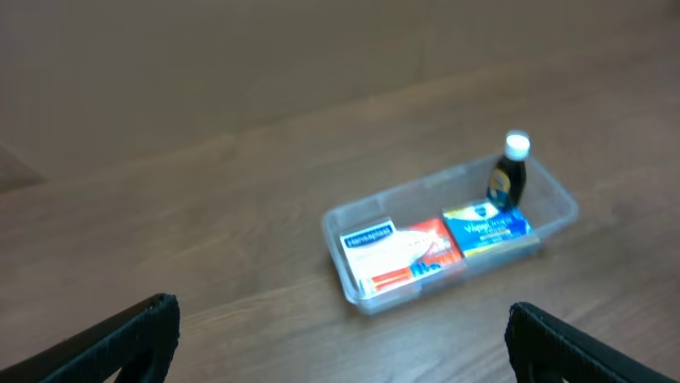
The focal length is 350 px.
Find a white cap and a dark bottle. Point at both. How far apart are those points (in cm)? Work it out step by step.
White cap: pixel (517, 144), depth ≈ 46.0 cm
Dark bottle: pixel (504, 190), depth ≈ 50.0 cm
Offset across the image ≈ 6.2 cm
Depth offset = 50.0 − 46.0 = 4.0 cm
Distance = √(offset across the image² + depth offset²) = √(6.2² + 4.0²) = 7.4 cm
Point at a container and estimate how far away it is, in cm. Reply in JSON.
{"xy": [411, 202], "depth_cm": 52.4}
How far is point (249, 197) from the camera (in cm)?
62.1
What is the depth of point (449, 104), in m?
0.73
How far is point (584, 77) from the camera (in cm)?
74.7
